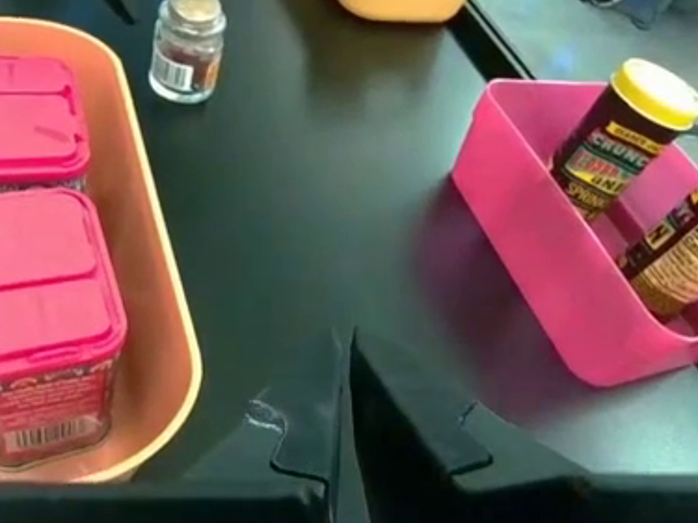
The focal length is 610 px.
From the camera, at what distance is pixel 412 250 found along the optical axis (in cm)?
35.9

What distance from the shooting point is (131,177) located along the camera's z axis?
0.229m

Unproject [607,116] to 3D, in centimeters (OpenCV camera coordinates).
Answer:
(14.4, -8.1, 34.9)

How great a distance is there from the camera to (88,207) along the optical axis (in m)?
0.196

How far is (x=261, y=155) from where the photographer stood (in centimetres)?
36.5

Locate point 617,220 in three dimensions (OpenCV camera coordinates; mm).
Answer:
(184, -28, 432)

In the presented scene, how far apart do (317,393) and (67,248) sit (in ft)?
0.450

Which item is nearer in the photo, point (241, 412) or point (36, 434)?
point (36, 434)

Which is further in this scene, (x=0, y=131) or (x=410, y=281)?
(x=410, y=281)

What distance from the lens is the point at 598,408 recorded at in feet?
1.091

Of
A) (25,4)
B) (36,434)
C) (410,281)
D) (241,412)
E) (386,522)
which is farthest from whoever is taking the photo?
(25,4)

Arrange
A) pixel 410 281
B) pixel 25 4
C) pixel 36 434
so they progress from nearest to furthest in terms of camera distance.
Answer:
1. pixel 36 434
2. pixel 410 281
3. pixel 25 4

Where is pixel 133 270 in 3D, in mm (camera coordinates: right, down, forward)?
(-84, 4, 229)

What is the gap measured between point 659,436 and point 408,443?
0.316 meters

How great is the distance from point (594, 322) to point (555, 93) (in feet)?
0.529

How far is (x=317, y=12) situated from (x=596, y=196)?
267 mm

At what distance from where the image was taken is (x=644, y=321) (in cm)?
29.0

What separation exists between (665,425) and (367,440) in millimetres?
308

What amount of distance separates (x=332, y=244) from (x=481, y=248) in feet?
0.322

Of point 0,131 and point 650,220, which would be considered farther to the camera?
point 650,220

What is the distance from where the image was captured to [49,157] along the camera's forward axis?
20.2cm

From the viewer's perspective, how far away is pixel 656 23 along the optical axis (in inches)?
121.49

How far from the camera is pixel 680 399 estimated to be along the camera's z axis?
1.172ft
